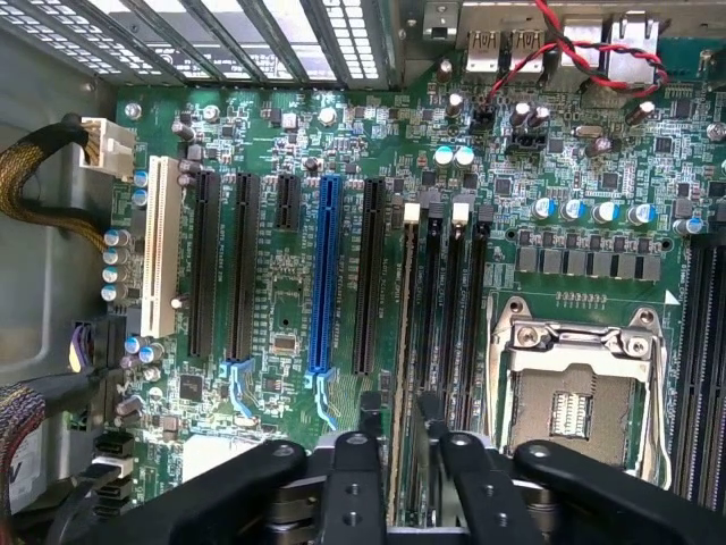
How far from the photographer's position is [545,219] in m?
0.20

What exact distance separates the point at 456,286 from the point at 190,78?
0.526 feet

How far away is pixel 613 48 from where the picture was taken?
6.49 inches

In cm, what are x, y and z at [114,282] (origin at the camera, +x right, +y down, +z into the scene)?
(-12.4, 0.2, 22.1)

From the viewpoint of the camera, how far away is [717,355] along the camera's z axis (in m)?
0.19

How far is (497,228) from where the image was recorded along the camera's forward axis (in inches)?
8.01

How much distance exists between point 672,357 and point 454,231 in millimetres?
111

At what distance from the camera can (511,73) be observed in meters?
0.17

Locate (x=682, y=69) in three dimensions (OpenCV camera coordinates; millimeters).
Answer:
(137, -89, 189)

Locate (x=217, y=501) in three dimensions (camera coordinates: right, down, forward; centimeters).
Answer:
(-2.7, 4.1, 8.2)

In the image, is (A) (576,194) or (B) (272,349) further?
(B) (272,349)

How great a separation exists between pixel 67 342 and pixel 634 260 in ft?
0.86

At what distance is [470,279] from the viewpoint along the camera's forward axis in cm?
20.3

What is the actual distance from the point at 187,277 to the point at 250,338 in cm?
4.5

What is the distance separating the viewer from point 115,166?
8.29 inches

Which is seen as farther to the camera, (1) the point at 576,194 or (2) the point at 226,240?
(2) the point at 226,240

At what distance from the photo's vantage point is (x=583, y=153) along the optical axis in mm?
198

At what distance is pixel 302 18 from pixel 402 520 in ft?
0.70

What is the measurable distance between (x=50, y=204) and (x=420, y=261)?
169 mm

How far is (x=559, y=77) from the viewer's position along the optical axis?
0.18 m
